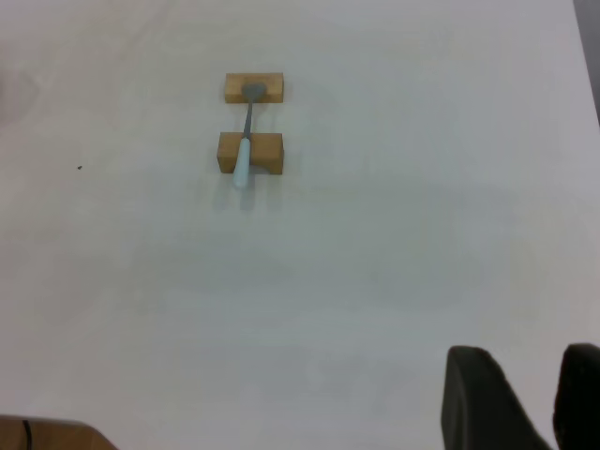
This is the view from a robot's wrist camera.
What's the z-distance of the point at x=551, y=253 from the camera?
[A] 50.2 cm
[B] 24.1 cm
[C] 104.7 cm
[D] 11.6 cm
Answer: A
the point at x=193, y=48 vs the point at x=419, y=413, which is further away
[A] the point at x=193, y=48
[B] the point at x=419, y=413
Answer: A
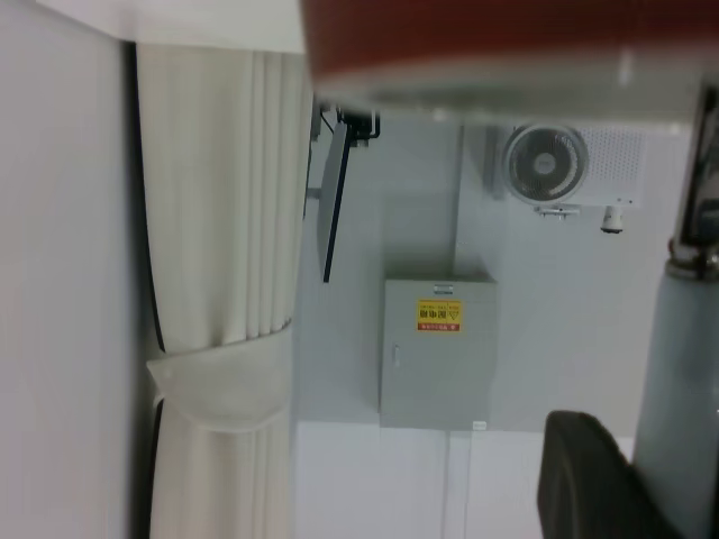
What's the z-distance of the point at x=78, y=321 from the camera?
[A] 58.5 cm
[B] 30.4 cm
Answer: A
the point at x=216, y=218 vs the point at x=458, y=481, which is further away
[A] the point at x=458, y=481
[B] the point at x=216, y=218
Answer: A
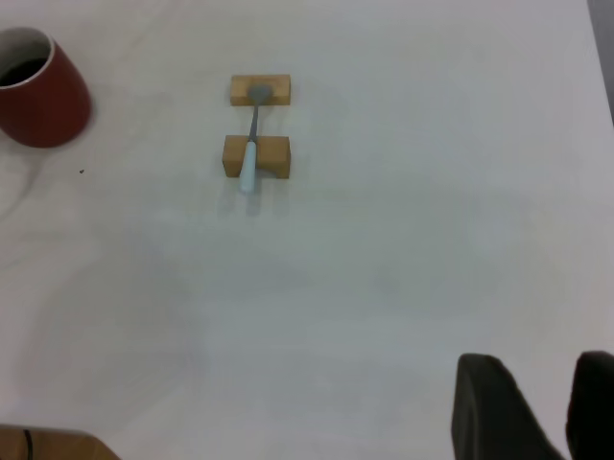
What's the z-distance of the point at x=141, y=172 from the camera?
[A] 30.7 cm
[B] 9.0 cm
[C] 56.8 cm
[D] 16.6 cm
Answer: C
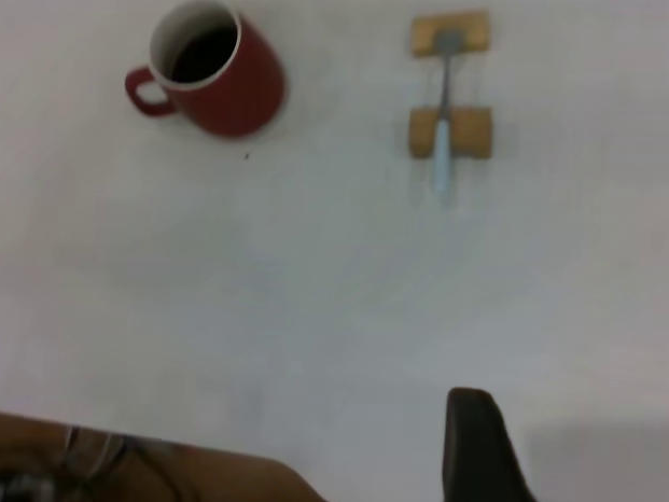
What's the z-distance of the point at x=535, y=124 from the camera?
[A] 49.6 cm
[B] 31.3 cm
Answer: A
